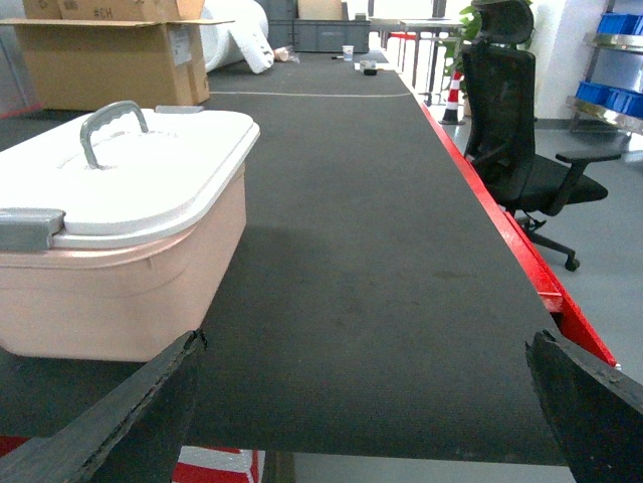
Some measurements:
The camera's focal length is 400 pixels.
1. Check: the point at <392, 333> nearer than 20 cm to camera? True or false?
false
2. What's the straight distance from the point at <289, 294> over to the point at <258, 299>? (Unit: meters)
It comes to 0.037 m.
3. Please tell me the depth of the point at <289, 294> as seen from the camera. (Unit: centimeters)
The camera is 47.6 cm from the point at <289, 294>.
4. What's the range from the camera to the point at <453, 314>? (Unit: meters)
0.449 m or so.
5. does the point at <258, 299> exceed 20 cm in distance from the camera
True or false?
true
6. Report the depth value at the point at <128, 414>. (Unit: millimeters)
I'd estimate 73 mm.
